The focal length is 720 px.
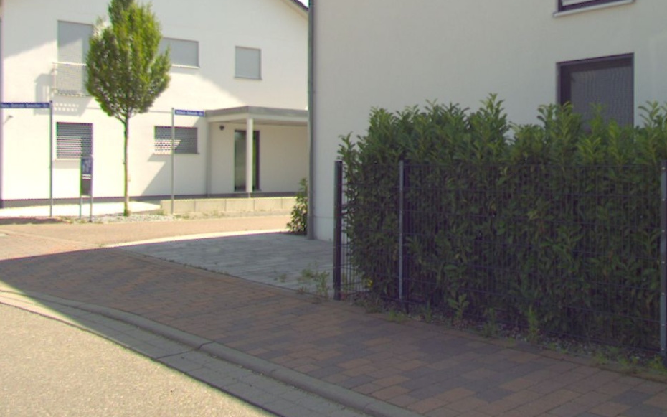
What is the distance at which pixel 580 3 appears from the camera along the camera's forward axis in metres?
8.15

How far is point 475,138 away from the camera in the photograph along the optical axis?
5951 mm

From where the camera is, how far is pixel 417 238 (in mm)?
6453

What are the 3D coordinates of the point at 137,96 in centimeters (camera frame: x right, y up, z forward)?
(-502, 284, 1903)

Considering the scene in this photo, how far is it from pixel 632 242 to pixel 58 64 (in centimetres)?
2114

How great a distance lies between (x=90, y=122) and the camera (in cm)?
2323

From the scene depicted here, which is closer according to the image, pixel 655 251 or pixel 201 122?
pixel 655 251

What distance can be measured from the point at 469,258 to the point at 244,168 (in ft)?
57.7

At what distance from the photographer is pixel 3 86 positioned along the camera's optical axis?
21.8 m

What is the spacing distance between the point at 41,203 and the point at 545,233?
20.1 m

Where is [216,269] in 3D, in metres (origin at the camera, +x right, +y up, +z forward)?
(-1.49, -0.76, 9.69)

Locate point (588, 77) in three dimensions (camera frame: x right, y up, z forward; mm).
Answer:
(3019, 1497, 8112)

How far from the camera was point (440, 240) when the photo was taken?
6167 millimetres

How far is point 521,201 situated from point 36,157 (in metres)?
19.9

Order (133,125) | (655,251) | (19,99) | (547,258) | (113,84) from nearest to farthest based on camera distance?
(655,251)
(547,258)
(113,84)
(19,99)
(133,125)

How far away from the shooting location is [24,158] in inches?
876

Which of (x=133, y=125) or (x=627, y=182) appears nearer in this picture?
(x=627, y=182)

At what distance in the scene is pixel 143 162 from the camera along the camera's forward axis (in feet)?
79.6

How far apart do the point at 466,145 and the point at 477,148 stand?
33cm

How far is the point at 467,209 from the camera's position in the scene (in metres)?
5.85

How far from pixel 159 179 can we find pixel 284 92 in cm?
565

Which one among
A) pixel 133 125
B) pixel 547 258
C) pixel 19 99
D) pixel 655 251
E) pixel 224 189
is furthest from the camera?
pixel 224 189
